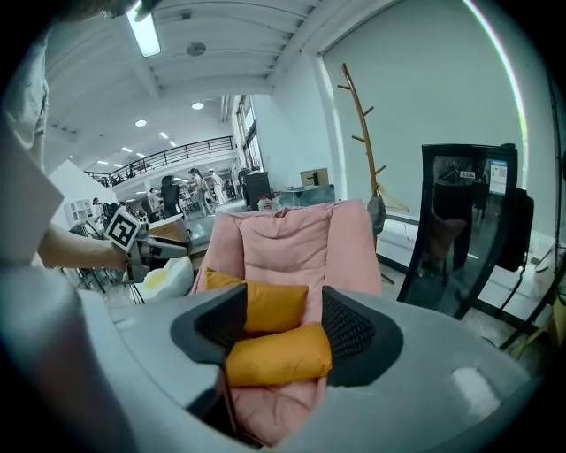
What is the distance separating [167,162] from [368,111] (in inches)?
214.92

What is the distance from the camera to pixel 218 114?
3620 millimetres

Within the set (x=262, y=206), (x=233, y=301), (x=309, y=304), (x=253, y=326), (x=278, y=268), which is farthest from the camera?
(x=262, y=206)

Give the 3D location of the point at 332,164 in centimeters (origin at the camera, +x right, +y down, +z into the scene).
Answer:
(55.5, -64.7, 139.5)

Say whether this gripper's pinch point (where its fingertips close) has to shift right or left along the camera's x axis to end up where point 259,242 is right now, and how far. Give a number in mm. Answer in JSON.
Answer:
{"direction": "left", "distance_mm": 88}

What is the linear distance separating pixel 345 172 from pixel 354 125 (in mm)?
542

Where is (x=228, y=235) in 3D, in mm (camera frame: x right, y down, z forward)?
(-235, 62, 541)

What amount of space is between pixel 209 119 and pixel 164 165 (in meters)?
2.19

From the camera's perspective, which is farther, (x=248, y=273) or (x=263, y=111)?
(x=263, y=111)

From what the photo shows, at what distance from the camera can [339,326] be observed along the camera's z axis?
65 millimetres

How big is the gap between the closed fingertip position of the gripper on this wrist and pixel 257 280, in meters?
0.46

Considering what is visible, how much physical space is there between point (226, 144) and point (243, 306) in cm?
521.4

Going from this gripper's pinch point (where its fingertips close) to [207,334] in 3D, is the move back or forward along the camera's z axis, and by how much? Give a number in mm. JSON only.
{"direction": "back", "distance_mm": 57}

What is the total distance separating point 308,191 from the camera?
1.33m

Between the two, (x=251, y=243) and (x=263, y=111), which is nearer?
(x=251, y=243)

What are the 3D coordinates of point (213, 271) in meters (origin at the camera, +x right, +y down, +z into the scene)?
(-0.235, 0.167, 0.401)

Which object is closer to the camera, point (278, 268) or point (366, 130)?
point (278, 268)

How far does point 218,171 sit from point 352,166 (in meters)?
4.26

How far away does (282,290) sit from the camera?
414mm

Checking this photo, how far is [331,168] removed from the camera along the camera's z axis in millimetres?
1432

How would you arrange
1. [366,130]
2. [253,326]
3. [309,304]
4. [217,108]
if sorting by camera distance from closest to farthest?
[253,326] → [309,304] → [366,130] → [217,108]

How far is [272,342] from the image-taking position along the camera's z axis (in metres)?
0.31

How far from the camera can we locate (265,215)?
21.64 inches

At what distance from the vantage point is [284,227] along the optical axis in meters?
0.48

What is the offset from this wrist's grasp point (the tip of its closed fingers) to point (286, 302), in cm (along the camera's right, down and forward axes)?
(1.7, 20.9, 28.7)

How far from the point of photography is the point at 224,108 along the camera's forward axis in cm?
358.6

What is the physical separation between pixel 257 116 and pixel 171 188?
2.42 m
